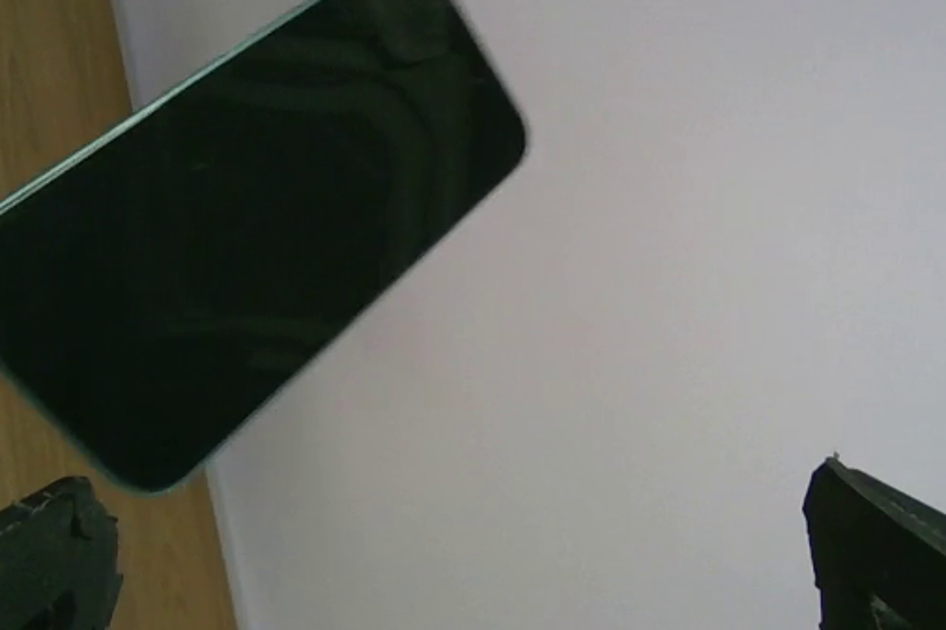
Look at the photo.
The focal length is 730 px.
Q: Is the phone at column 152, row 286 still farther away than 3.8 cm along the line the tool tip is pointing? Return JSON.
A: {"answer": true}
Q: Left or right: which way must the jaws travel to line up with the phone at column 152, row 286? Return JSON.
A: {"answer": "left"}
